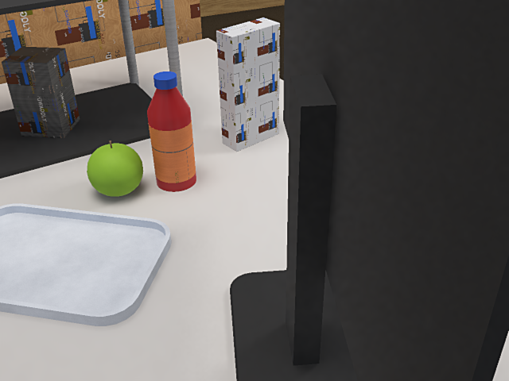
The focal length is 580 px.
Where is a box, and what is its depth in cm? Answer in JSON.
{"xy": [41, 91], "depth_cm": 89.8}
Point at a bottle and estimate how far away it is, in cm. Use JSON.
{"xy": [171, 135], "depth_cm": 76.9}
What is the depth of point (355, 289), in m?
0.39
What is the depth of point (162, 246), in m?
0.69
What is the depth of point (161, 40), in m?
1.36
